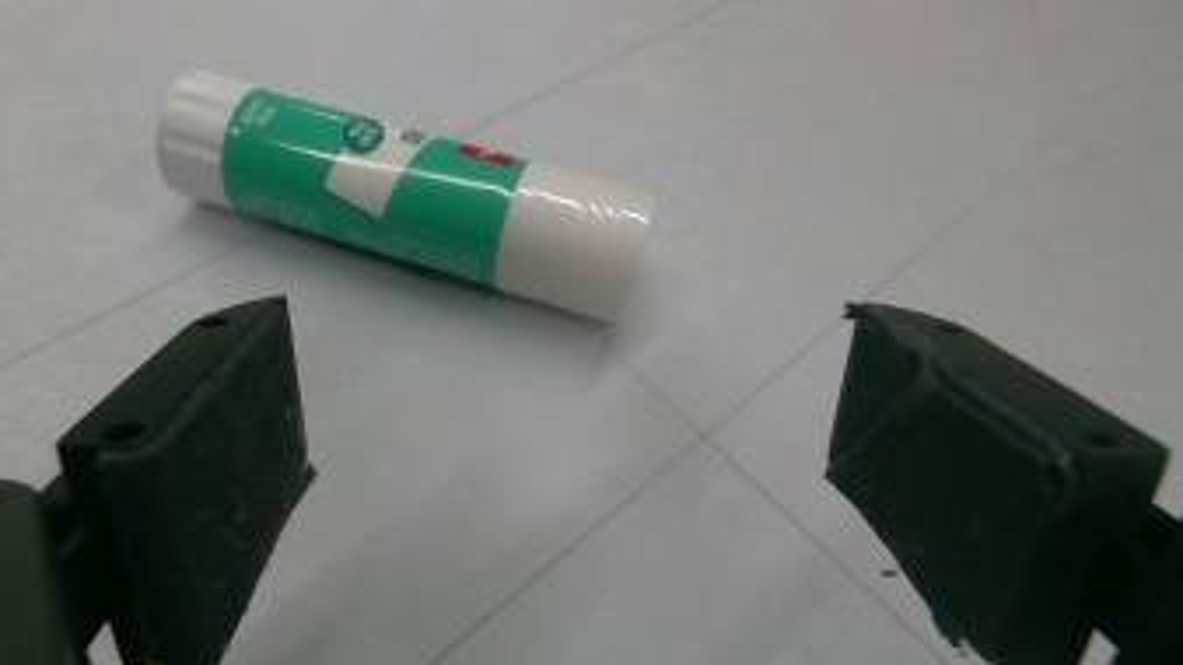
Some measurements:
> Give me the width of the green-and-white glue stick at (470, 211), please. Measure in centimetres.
2.4
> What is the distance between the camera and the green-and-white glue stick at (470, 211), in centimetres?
14.1
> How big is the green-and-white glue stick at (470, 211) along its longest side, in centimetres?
9.5
